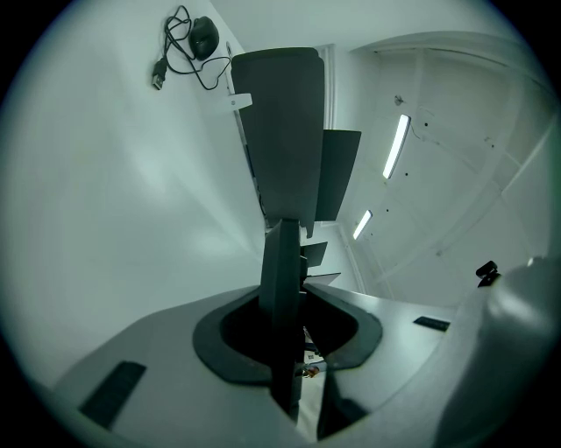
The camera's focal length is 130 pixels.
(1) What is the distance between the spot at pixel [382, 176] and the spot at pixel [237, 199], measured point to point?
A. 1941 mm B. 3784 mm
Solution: B
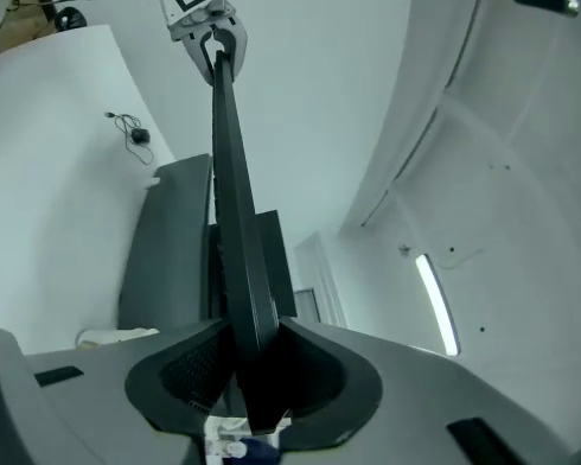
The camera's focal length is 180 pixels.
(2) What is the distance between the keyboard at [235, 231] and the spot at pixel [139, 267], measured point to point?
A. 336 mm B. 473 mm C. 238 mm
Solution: B
